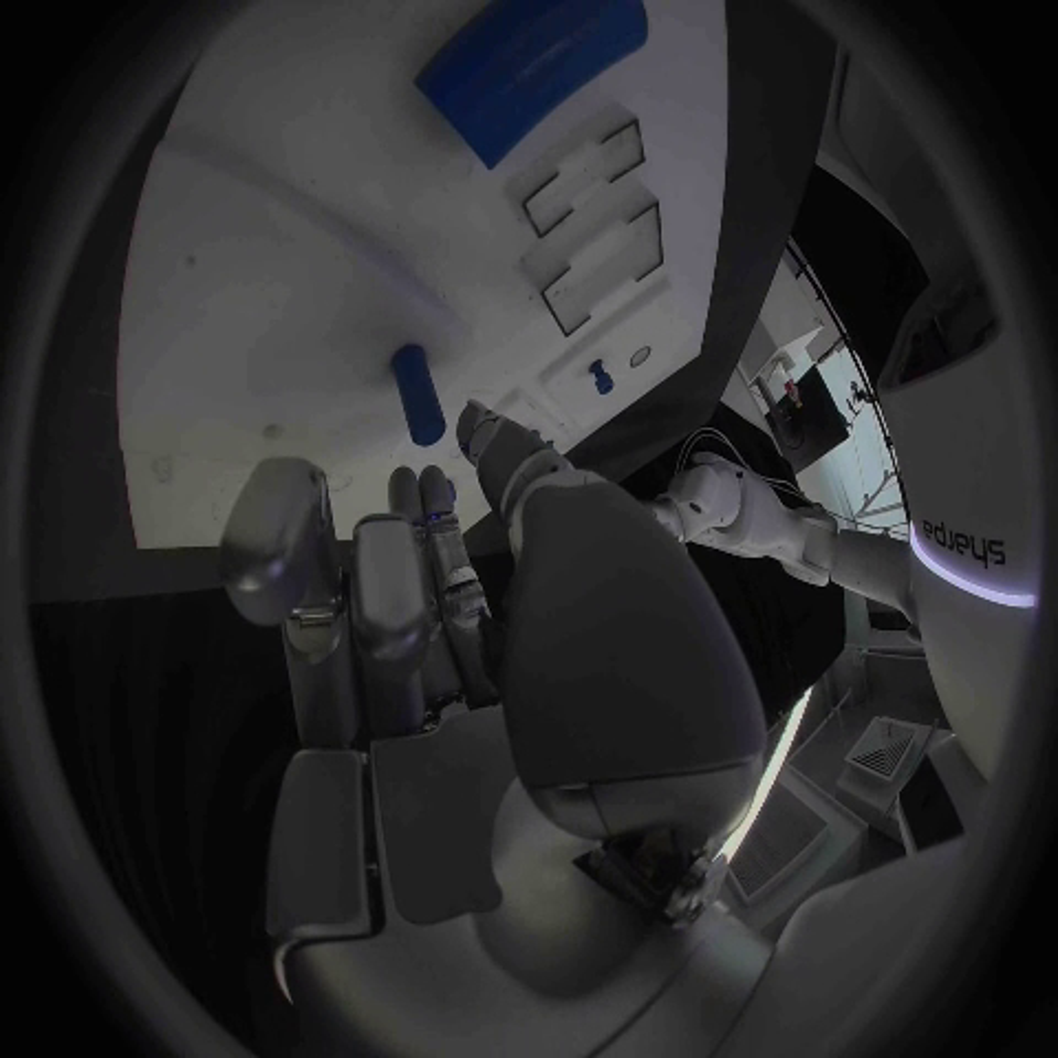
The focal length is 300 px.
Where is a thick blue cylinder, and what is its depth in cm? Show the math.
Pixel: (408, 364)
Opposite edges: (404, 346), (432, 443)
Span in pixels = √((432 − 404)² + (443 − 346)²) = 101 px
Actual span ≈ 4.2 cm
Distance = focal length × actual span / span in pixels = 300 × 4.2 / 101 = 12.5 cm
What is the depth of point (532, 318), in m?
0.15
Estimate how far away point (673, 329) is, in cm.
20.8
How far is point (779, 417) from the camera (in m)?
1.13
